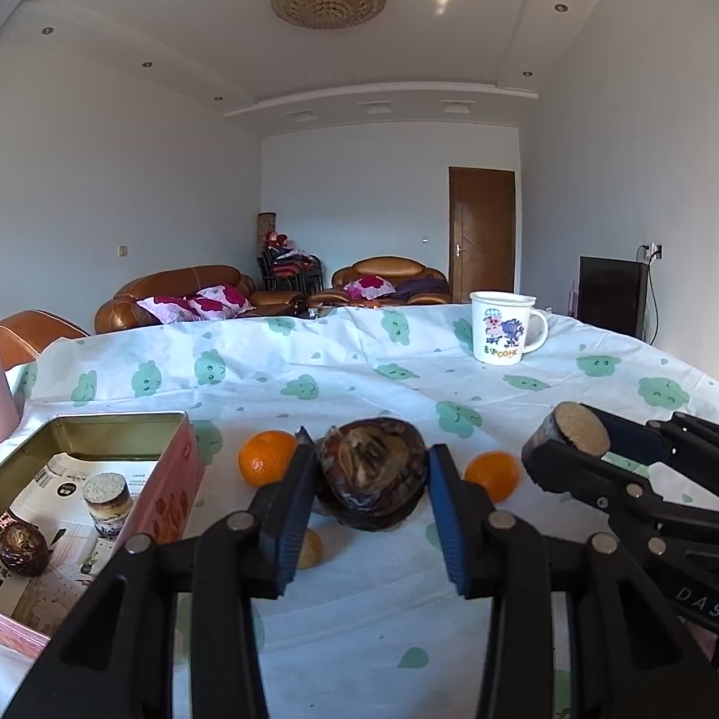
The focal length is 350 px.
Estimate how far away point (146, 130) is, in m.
2.164
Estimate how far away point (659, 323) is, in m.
1.248
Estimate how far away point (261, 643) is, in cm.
11.4
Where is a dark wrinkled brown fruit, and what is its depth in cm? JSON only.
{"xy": [373, 481], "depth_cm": 10.3}
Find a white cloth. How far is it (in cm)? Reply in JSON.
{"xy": [359, 622], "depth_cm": 13.0}
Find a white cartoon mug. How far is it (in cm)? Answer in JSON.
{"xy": [502, 327], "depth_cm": 46.3}
